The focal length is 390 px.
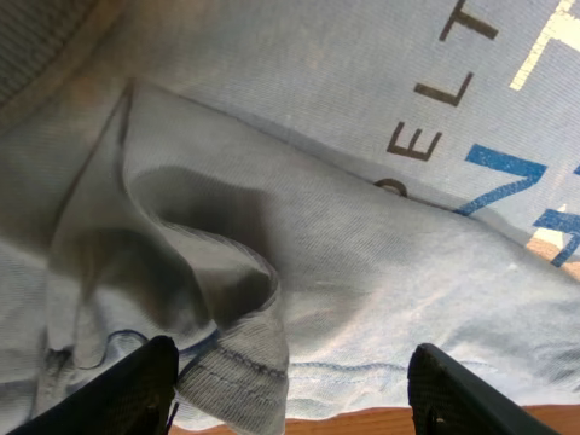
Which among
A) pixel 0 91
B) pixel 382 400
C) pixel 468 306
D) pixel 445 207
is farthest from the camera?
pixel 382 400

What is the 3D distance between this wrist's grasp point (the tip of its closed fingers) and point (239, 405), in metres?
0.018

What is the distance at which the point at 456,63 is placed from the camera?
9.2cm

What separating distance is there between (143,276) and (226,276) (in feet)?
0.070

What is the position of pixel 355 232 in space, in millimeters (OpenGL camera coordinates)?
(18, -4, -106)

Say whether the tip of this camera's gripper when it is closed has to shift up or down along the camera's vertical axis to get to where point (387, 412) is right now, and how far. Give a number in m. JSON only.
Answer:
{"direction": "down", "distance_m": 0.061}

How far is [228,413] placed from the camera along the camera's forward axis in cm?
9.6

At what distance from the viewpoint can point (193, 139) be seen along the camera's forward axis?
86mm

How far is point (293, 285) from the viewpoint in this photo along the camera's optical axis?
111 millimetres

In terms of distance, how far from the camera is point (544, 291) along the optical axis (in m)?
0.138

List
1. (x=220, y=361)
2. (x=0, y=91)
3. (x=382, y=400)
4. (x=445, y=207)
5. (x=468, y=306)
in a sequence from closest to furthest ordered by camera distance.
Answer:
1. (x=0, y=91)
2. (x=220, y=361)
3. (x=445, y=207)
4. (x=468, y=306)
5. (x=382, y=400)

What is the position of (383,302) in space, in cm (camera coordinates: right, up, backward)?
(2.9, -2.7, -12.3)

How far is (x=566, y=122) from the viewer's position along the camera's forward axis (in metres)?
0.109

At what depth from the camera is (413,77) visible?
0.300 feet

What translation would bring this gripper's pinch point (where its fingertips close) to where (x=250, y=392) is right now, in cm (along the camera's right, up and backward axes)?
(-1.0, -0.9, -0.2)

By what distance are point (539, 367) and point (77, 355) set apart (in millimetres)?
166

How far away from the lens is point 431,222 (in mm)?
113

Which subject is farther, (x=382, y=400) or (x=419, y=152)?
(x=382, y=400)

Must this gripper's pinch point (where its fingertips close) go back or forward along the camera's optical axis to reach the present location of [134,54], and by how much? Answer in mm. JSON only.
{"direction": "back", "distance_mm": 20}

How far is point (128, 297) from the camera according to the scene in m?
0.099

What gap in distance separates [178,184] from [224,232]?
0.017m

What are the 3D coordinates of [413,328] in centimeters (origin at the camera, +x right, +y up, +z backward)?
(4.4, -3.9, -13.7)

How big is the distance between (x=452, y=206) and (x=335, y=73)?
0.058 m

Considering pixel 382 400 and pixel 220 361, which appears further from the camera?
pixel 382 400

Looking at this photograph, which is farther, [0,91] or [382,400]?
[382,400]

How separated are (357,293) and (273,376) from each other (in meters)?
0.035
